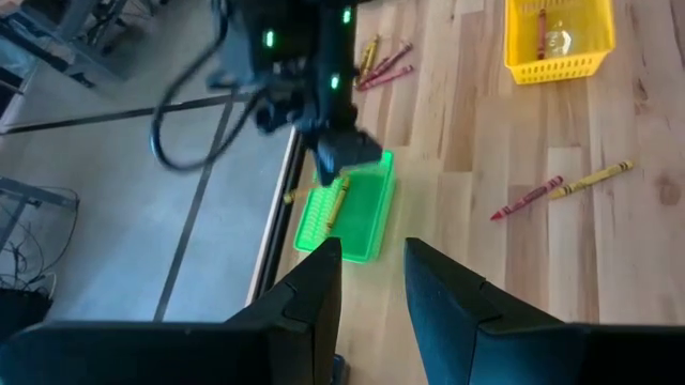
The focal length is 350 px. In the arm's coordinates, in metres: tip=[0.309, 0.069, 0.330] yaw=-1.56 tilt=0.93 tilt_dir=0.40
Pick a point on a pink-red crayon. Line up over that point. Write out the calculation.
Pink-red crayon: pixel (554, 182)
Where the gripper would land: (494, 342)
Offset right in the picture ≈ 0.101 m
Offset up in the picture ≈ 0.170 m
Picture right, in the arm's axes = (cos(yaw), sin(yaw)) = (cos(-1.56), sin(-1.56)) = (0.011, -1.000)
Picture up, in the arm's axes = (-sin(yaw), cos(yaw)) = (1.000, 0.011)
Move = offset right · picture right + offset up · picture up = 0.101 · (0.011, -1.000) + 0.170 · (1.000, 0.011) = (0.171, -0.099) m
Target = tip + move = (0.309, 0.069) + (0.171, -0.099) = (0.480, -0.030) m
Distance to move = √(0.171² + (-0.099)²) = 0.198 m
Lined up before the move (within 0.02 m)? 0.198 ≥ 0.02, so no
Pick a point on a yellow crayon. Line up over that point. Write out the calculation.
Yellow crayon: pixel (624, 166)
Where the gripper would land: (494, 342)
Offset right in the picture ≈ 0.170 m
Offset up in the picture ≈ 0.173 m
Picture right, in the arm's axes = (cos(yaw), sin(yaw)) = (cos(-1.56), sin(-1.56)) = (0.011, -1.000)
Picture up, in the arm's axes = (-sin(yaw), cos(yaw)) = (1.000, 0.011)
Move = offset right · picture right + offset up · picture up = 0.170 · (0.011, -1.000) + 0.173 · (1.000, 0.011) = (0.175, -0.168) m
Target = tip + move = (0.309, 0.069) + (0.175, -0.168) = (0.484, -0.099) m
Distance to move = √(0.175² + (-0.168)²) = 0.243 m
Lined up before the move (within 0.02 m)? 0.243 ≥ 0.02, so no
